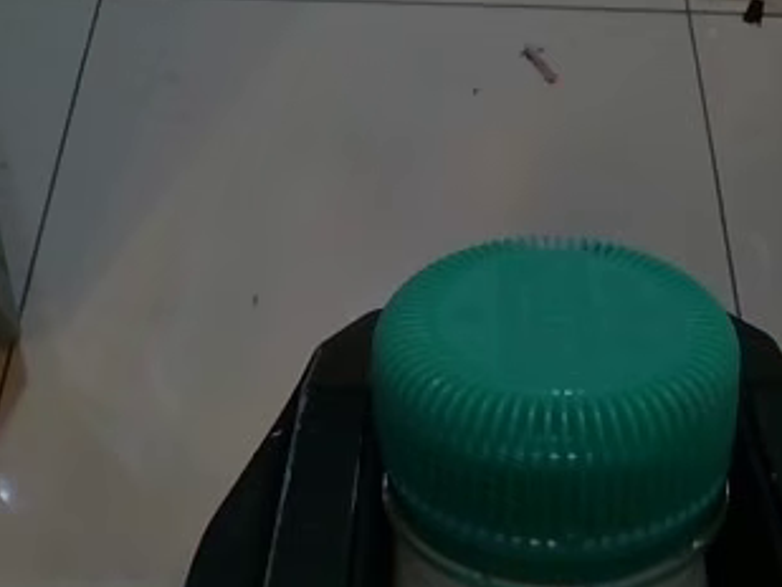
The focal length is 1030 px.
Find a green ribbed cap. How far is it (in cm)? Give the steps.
Location: (558, 378)
Edge pixels: (375, 412), (735, 412)
Size in the image = 735 - 375 = 360 px
Real size ≈ 2.5 cm
Distance from the camera = focal length · real size / size in the image = 1030 · 2.5 / 360 = 7.2 cm
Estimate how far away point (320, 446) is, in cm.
7.6
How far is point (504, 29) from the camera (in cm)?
98.8
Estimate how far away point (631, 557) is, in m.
0.07
